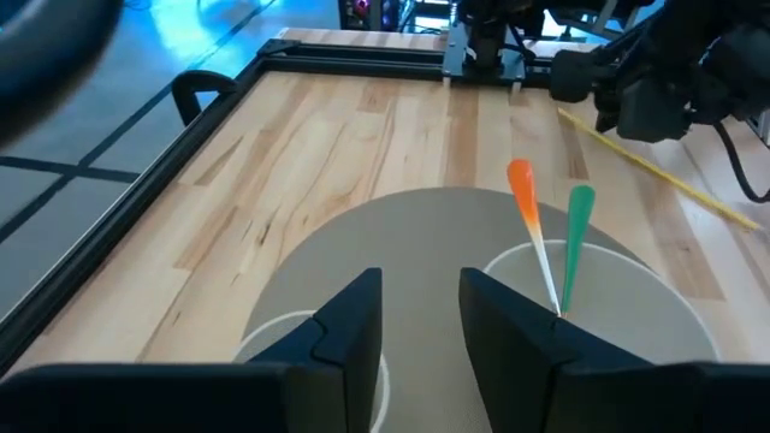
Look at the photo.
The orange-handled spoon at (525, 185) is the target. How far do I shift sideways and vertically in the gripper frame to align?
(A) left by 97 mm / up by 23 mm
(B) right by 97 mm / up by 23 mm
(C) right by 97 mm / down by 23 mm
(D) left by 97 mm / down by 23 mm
C

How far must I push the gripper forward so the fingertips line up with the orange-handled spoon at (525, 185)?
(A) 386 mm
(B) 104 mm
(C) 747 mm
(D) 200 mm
D

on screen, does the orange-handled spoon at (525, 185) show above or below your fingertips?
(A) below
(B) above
B

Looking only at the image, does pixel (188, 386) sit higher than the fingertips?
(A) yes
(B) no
B

